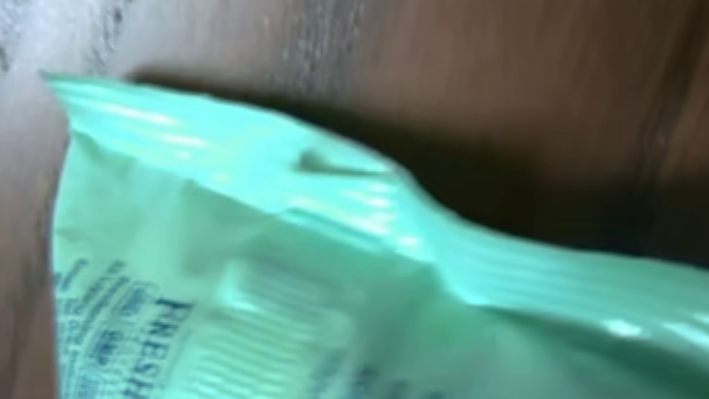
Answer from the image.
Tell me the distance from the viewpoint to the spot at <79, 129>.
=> 3.4 inches
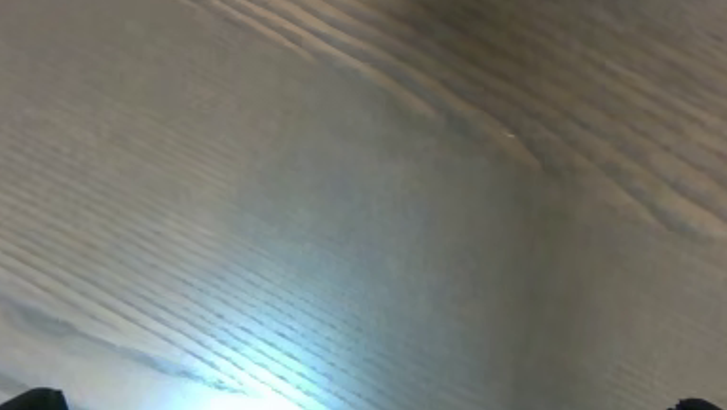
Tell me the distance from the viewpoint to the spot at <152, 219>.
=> 13.6 inches
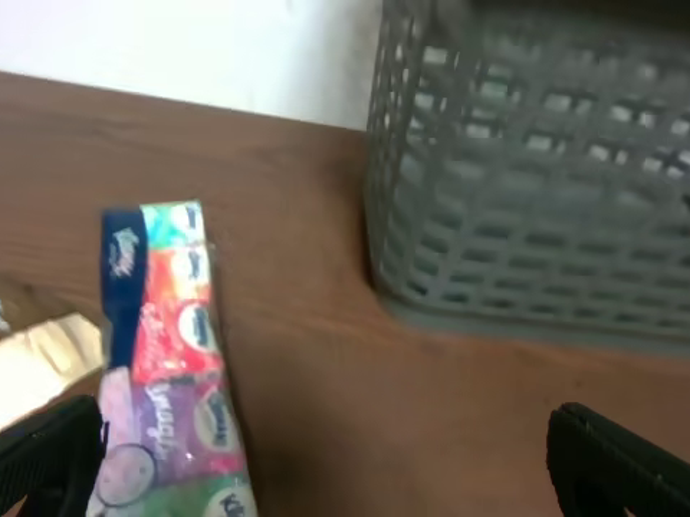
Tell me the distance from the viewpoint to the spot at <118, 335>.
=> 10.2 inches
